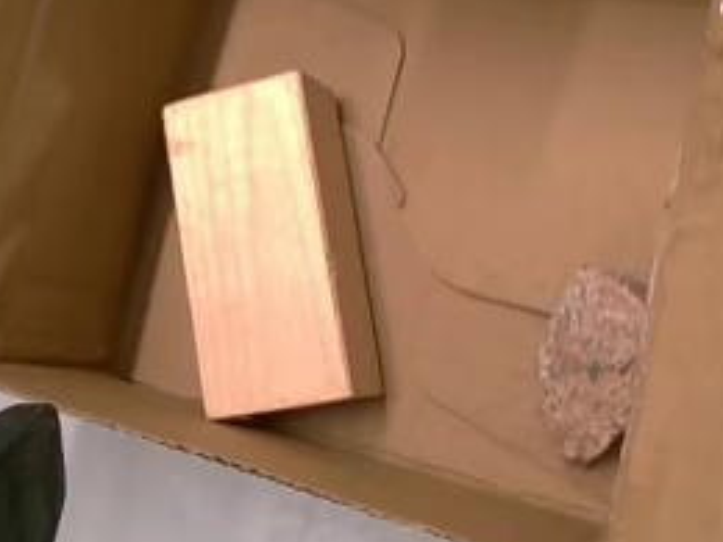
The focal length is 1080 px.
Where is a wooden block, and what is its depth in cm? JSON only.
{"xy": [260, 162], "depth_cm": 39.3}
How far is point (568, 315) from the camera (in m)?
0.365
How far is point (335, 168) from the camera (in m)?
0.403
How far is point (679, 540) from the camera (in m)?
0.239
